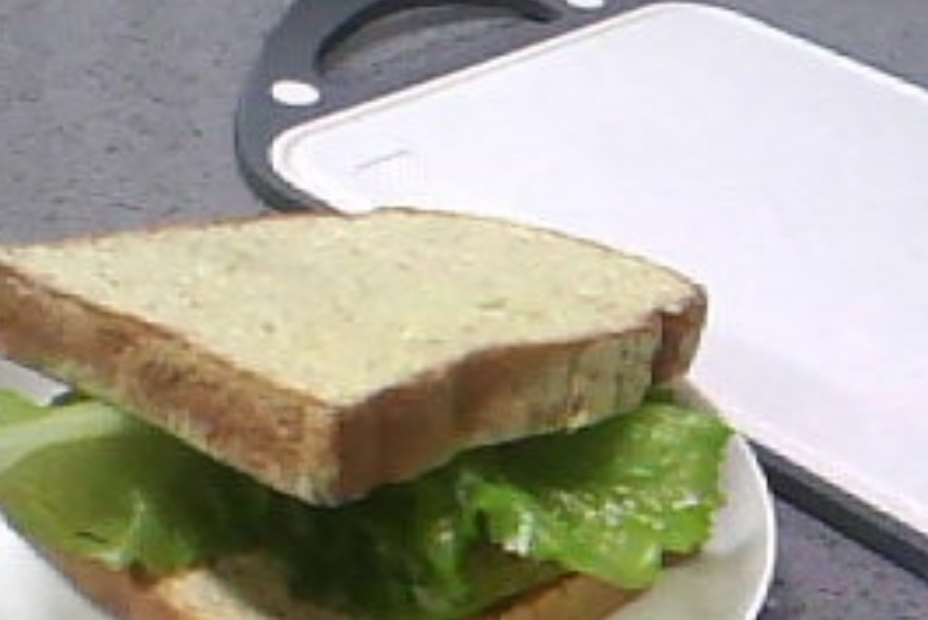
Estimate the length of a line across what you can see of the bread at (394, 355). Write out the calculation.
Actual span ~ 13.8 cm
Edge pixels: (35, 368), (696, 345)
Apparent span = sqrt((696 - 35)**2 + (368 - 345)**2) = 661 px
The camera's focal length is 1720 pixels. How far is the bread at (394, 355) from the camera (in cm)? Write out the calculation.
Distance = focal length * actual span / apparent span = 1720 * 13.8 / 661 = 35.9 cm
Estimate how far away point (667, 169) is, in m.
0.553
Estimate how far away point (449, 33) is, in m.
0.628
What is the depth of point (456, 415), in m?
0.317
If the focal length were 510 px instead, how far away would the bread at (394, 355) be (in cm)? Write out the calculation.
Distance = focal length * actual span / apparent span = 510 * 13.8 / 661 = 10.6 cm
